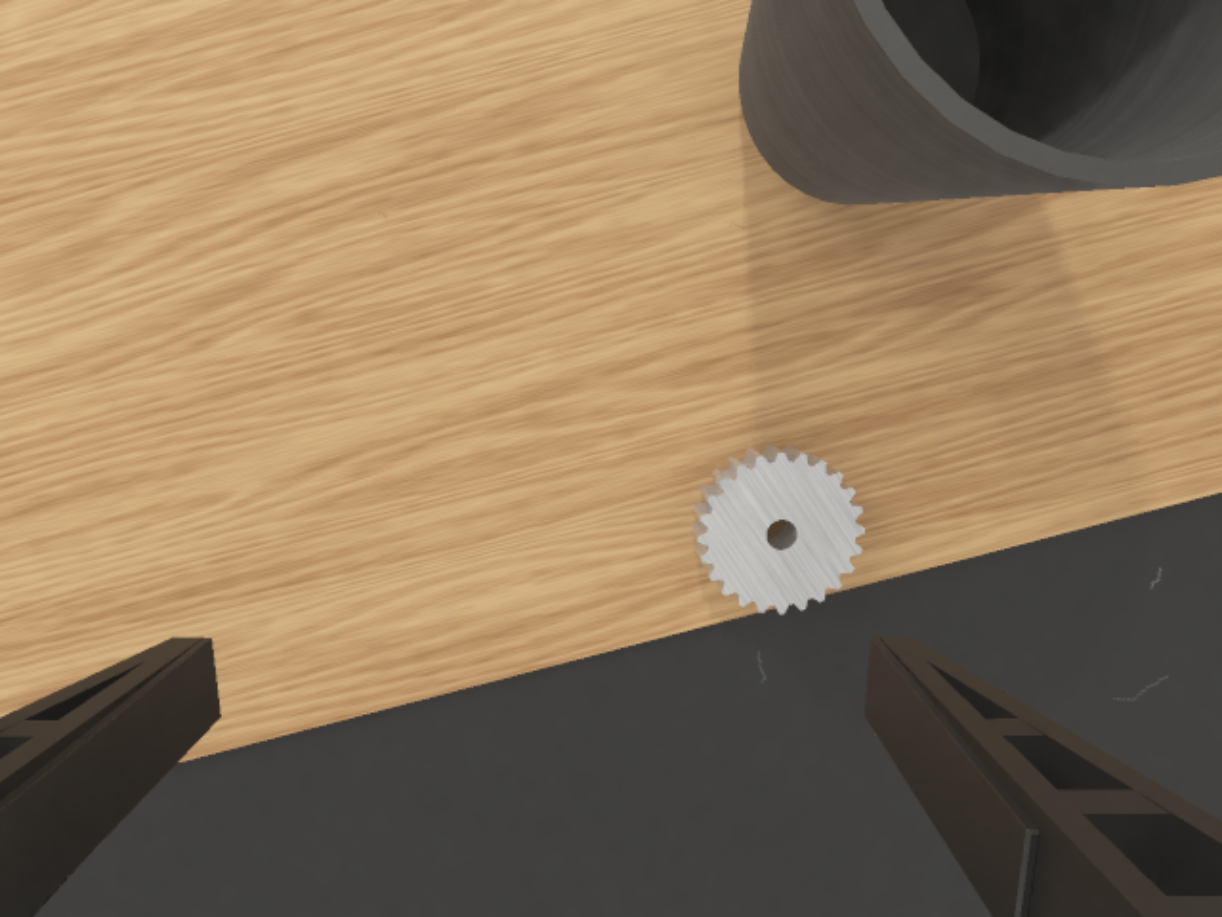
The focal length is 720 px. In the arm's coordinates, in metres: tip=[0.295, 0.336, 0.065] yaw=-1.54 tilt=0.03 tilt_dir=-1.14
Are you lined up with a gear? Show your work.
Gear: pixel (799, 543)
Where the gripper would land: (564, 512)
Error right in the image ≈ 0.065 m
Error up in the image ≈ -0.006 m
Image right, in the arm's axes = (cos(yaw), sin(yaw)) = (cos(-1.54), sin(-1.54)) = (0.031, -1.000)
Image up, in the arm's axes = (-sin(yaw), cos(yaw)) = (1.000, 0.031)
Move = error right · image right + error up · image up = 0.065 · (0.031, -1.000) + (-0.006) · (1.000, 0.031) = (-0.004, -0.065) m
Goal = tip + move = (0.295, 0.336) + (-0.004, -0.065) = (0.291, 0.271) m
Length of the move = √((-0.004)² + (-0.065)²) = 0.065 m
Lined up (within 0.02 m)? 0.065 ≥ 0.02, so no
